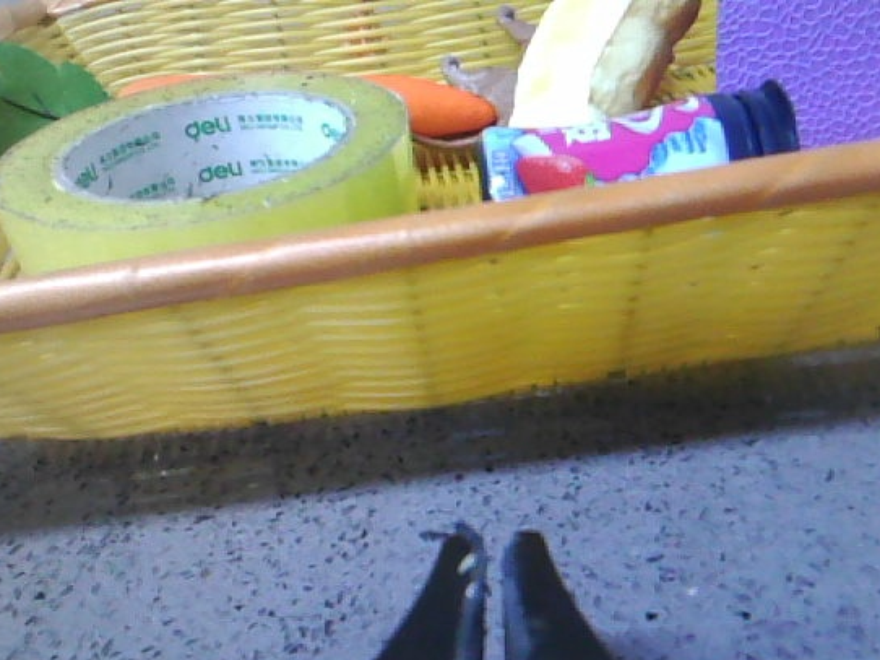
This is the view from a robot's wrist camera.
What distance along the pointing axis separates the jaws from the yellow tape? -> approx. 17.5 centimetres
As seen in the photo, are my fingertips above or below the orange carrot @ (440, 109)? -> below
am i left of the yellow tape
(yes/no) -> no
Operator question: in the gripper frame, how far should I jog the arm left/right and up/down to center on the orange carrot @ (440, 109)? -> 1.5 centimetres to the left and 5.8 centimetres up
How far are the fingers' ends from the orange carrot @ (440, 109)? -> approx. 23.7 centimetres
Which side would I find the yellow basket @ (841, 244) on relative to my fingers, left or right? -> right
